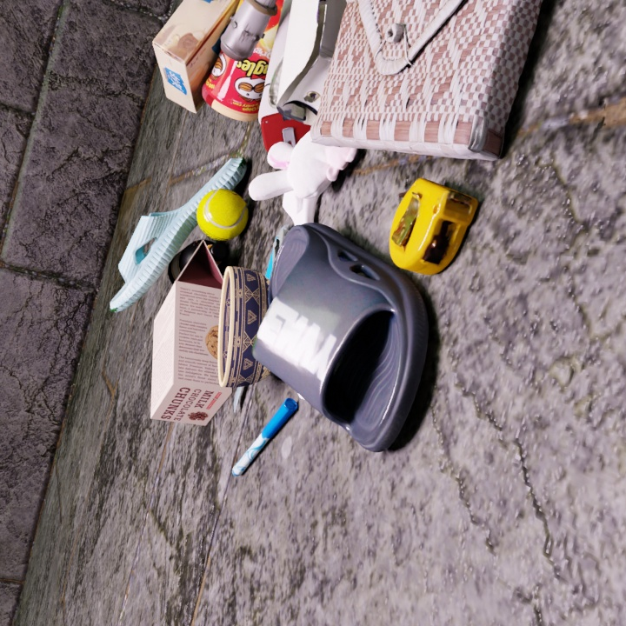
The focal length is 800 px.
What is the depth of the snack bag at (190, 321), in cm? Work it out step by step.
Endpoints: (201, 240), (195, 424)
Physical size: about 22.5 cm
Apparent size = sqrt((201 - 195)^2 + (424 - 240)^2) = 184 px
Depth = focal length * physical size / apparent size = 800 * 22.5 / 184 = 97.8 cm
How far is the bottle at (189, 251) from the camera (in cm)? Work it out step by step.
Endpoints: (169, 263), (230, 252)
Physical size: about 8.4 cm
Apparent size = sqrt((230 - 169)^2 + (263 - 252)^2) = 62 px
Depth = focal length * physical size / apparent size = 800 * 8.4 / 62 = 108.4 cm
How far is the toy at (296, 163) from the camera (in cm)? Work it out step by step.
Endpoints: (248, 193), (357, 150)
Physical size: about 10.7 cm
Apparent size = sqrt((357 - 248)^2 + (193 - 150)^2) = 117 px
Depth = focal length * physical size / apparent size = 800 * 10.7 / 117 = 73.2 cm
